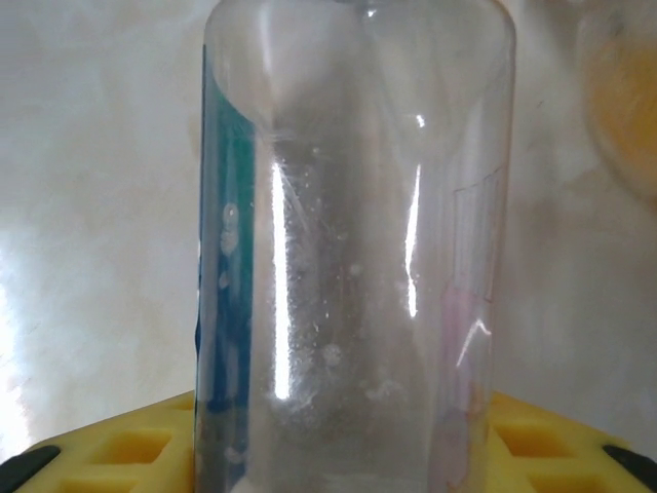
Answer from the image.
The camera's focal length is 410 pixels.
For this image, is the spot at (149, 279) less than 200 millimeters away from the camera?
yep
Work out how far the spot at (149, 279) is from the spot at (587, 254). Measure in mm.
Around 127 millimeters, point to point.
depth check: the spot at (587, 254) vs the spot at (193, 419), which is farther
The spot at (587, 254) sits farther back.
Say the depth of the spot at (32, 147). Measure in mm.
It's 103 millimeters away.
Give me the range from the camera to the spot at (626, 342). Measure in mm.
I'd say 123 millimeters.
